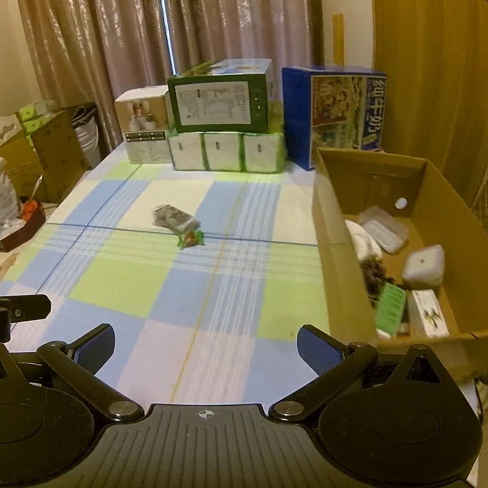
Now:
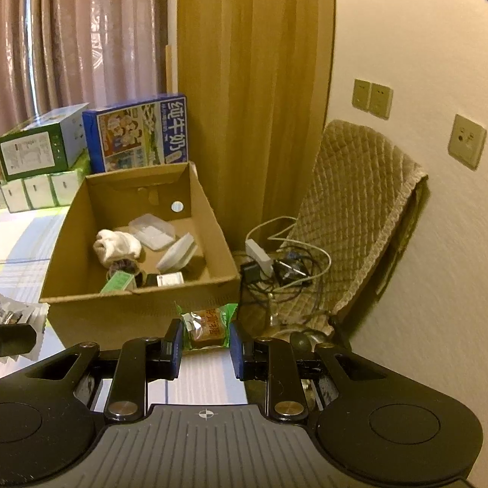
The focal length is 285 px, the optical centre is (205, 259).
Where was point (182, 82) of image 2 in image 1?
[378, 60]
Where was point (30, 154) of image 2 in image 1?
[218, 105]
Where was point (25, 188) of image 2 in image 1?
[203, 144]
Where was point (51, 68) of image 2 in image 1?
[191, 20]
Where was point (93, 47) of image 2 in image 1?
[239, 3]
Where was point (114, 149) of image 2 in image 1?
[322, 118]
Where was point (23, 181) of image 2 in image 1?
[203, 135]
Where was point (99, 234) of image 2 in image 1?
[346, 225]
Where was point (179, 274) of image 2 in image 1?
[431, 292]
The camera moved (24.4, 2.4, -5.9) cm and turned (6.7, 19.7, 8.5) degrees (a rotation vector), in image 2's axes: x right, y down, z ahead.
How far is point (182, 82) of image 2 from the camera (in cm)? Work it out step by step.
Match in image 1: (378, 60)
Lens distortion: too large to triangulate
Depth by eye ≈ 72.7 cm
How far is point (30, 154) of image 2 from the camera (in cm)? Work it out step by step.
Match in image 1: (218, 105)
Lens distortion: too large to triangulate
Depth by eye ≈ 58.1 cm
